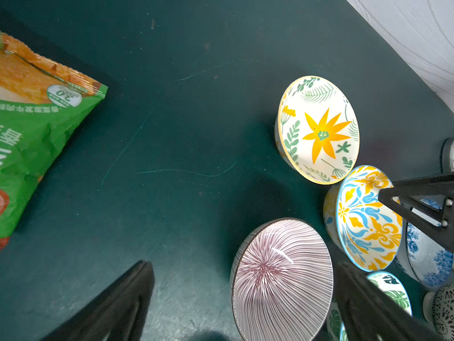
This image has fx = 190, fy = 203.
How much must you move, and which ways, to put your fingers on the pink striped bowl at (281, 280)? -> right by 4.3cm, down by 12.1cm, forward by 7.7cm
